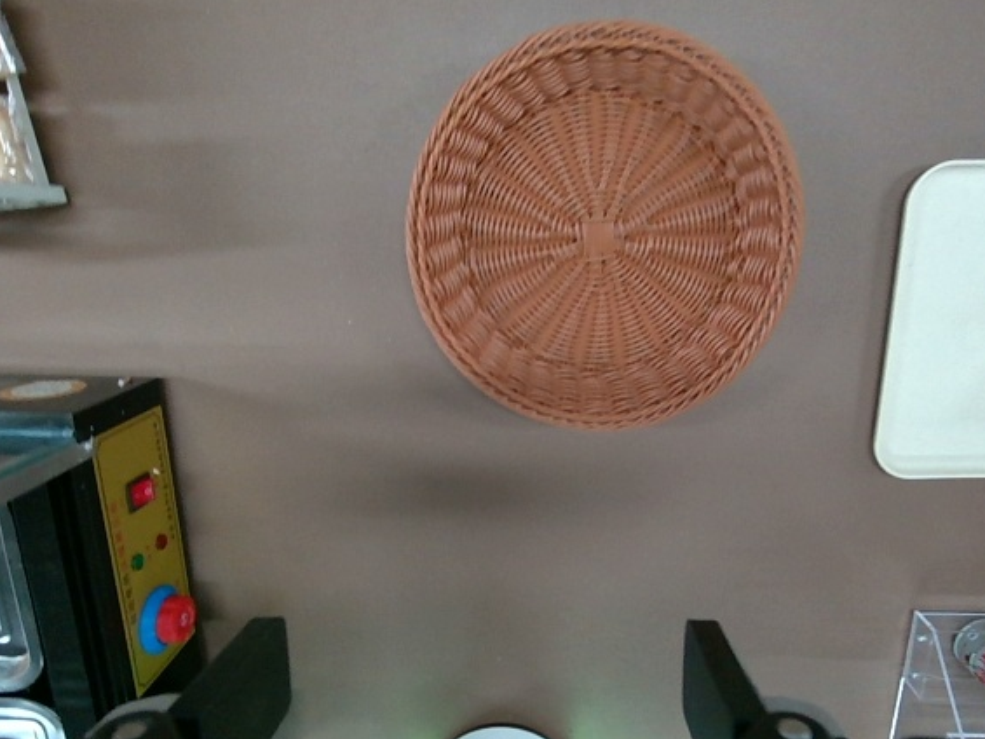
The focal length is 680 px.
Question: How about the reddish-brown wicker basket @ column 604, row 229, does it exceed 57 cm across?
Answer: No

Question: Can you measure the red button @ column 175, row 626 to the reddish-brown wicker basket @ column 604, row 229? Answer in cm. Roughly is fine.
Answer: 50 cm

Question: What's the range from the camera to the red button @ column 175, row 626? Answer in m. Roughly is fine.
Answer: 0.59 m

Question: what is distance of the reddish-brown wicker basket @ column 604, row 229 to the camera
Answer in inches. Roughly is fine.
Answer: 21 in

